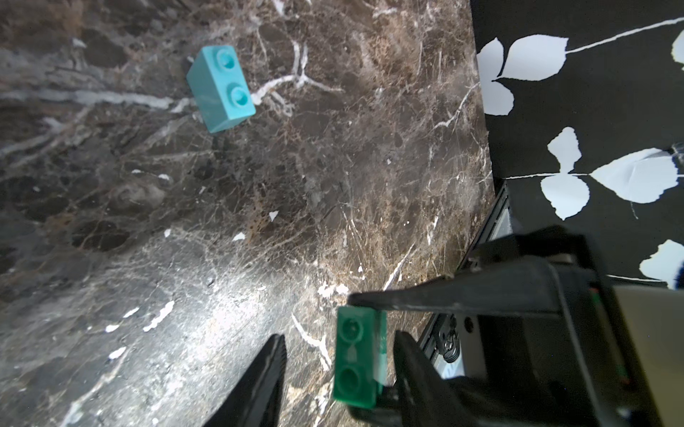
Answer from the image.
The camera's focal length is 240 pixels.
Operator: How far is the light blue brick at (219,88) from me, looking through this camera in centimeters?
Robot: 11.6
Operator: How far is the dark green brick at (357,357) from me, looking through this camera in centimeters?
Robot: 9.3
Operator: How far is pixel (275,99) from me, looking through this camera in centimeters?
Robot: 17.7
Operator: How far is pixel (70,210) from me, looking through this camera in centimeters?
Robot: 11.1
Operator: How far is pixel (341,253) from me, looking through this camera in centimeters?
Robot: 22.9
